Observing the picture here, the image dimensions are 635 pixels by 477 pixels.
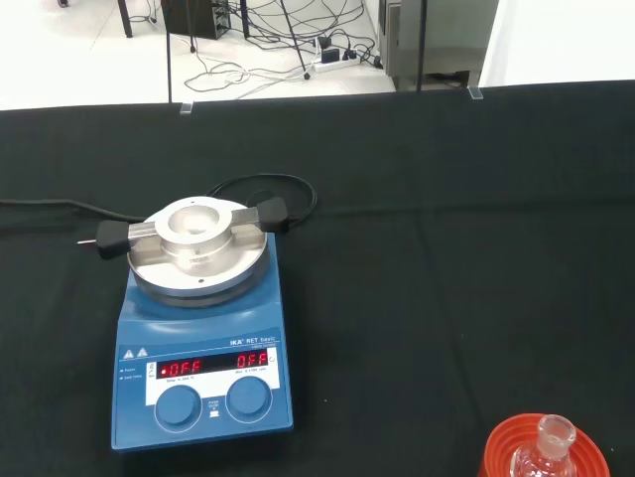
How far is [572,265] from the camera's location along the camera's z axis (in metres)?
0.716

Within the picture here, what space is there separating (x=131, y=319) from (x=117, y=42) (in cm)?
288.3

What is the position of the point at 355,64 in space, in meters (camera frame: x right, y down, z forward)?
(0.167, -0.828, 2.869)

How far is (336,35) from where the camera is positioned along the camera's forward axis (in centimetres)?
309.5

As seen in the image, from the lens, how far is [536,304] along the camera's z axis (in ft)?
2.199

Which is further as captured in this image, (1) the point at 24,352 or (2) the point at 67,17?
(2) the point at 67,17

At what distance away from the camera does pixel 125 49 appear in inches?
120.11

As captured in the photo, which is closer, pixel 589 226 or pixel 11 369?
pixel 11 369

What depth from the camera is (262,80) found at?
2763mm

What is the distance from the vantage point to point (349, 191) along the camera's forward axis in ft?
2.761

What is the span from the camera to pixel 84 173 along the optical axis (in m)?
0.891

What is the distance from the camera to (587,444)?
488 millimetres

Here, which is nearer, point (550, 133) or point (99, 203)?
point (99, 203)

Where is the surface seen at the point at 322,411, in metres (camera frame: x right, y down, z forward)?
(0.002, 0.163, 0.573)

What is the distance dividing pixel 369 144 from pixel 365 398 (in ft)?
1.515

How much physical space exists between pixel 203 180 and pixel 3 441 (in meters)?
0.432

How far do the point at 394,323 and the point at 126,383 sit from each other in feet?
0.913

